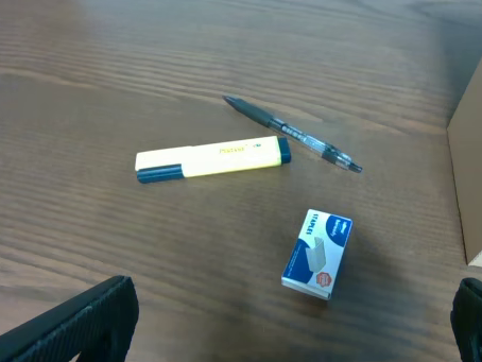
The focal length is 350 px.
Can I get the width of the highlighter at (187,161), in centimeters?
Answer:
2.3 cm
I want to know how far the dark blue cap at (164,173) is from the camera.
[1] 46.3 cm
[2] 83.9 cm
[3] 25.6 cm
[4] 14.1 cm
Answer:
3
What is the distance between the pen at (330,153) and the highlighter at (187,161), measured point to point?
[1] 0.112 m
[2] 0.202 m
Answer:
1
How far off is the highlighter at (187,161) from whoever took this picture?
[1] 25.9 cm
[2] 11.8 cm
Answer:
1
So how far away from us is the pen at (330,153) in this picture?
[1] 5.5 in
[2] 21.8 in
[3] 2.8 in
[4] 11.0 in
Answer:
4
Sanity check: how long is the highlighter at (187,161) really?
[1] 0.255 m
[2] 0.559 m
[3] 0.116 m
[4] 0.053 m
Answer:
3
